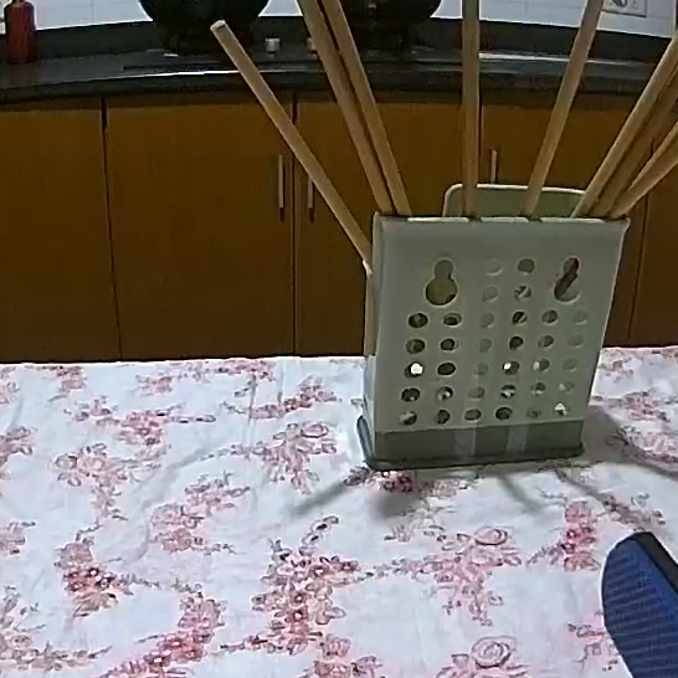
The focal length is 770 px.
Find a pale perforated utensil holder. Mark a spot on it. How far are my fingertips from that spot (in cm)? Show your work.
Where the fingertips would meet: at (284, 526), depth ≈ 13.1 cm
Pale perforated utensil holder: at (484, 318), depth ≈ 38.9 cm
Forward = object depth − fingertip depth = 38.9 − 13.1 = 25.8 cm
Right of the fingertips ≈ 10.3 cm
Down from the fingertips ≈ -3.9 cm
Distance = √(forward² + right² + down²) = √(25.8² + 10.3² + (-3.9)²) = 28.1 cm
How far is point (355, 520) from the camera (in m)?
0.375
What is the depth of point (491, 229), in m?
0.363
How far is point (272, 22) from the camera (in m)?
1.909
